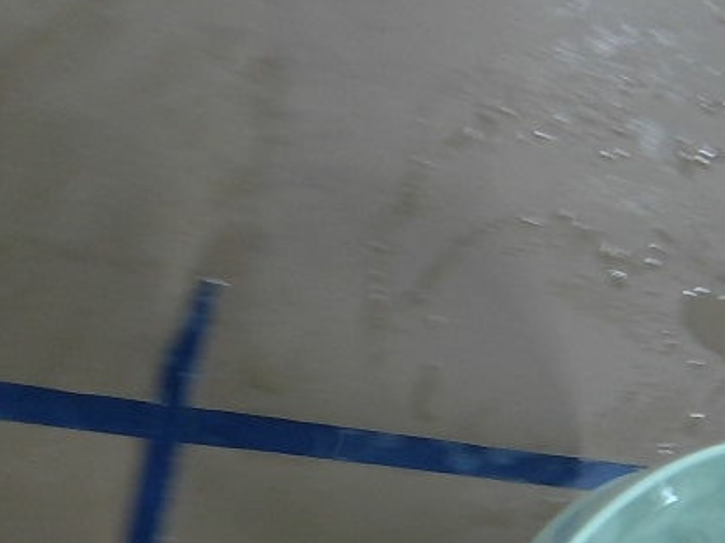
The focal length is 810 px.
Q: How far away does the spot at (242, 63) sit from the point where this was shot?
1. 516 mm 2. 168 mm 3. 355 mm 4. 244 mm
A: 4
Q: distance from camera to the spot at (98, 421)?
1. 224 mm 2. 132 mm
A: 1
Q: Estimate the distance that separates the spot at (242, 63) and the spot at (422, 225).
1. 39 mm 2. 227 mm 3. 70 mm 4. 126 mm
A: 3
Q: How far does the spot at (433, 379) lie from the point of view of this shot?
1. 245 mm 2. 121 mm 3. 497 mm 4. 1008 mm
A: 1
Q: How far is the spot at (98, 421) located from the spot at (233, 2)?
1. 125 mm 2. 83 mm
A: 1
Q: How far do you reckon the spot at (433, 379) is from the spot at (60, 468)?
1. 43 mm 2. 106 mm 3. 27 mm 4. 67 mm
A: 2
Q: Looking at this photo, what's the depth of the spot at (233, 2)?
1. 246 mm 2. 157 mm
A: 1
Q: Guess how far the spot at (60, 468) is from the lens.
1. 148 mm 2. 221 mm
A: 2
